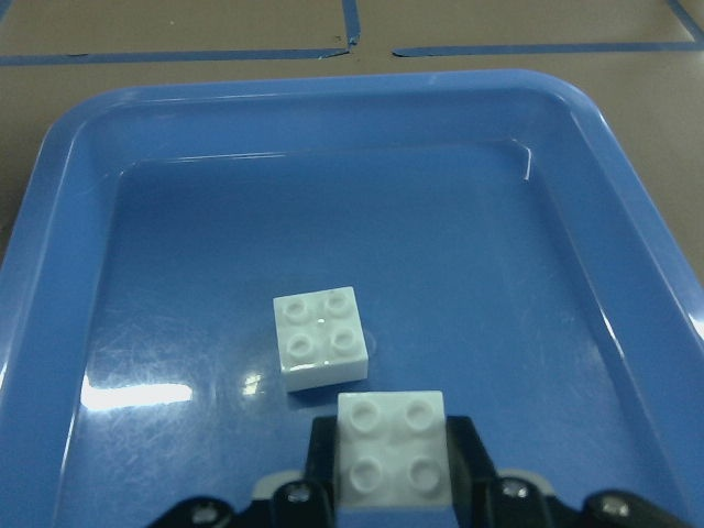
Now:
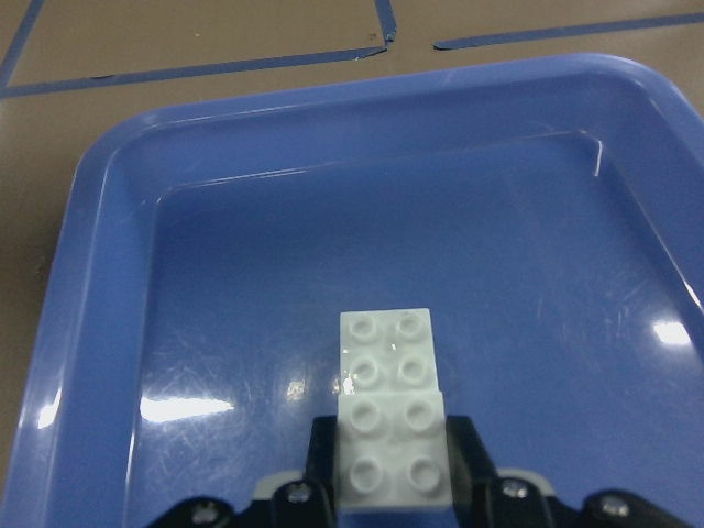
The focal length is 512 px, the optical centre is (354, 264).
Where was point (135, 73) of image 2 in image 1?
[109, 53]
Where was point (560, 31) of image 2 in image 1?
[509, 48]
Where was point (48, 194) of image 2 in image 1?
[16, 161]
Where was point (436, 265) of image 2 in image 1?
[372, 250]
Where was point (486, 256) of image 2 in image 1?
[418, 245]
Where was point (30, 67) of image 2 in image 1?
[6, 40]
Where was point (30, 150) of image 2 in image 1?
[1, 118]
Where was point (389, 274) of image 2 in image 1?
[330, 255]
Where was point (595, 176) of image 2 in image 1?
[525, 180]
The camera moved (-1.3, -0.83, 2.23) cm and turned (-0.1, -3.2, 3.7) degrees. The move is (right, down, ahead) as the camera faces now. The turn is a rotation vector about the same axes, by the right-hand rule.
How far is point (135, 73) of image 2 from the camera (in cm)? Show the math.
Same point in image 1: (109, 53)
Lens distortion: small
With the camera's turn undone = (109, 53) rotated by (0.1, 3.2, -3.7) degrees = (130, 72)
Shift in x = 130 - 135 = -5 px, too small to triangulate
Estimated depth ~ 30.7 cm
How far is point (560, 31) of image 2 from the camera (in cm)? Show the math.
Same point in image 1: (509, 48)
Lens distortion: small
With the camera's turn undone = (509, 48) rotated by (0.1, 3.2, -3.7) degrees = (526, 32)
Shift in x = 526 - 560 = -34 px
Pixels from centre = 526 - 354 = 172 px
Depth = (focal length * move right - pixels from centre * move ahead) / shift = (512 * (-1.3) - 172 * 2.23) / (-34) = (-665.6 - 383.56) / (-34) = -1049.16 / (-34) = 30.9 cm
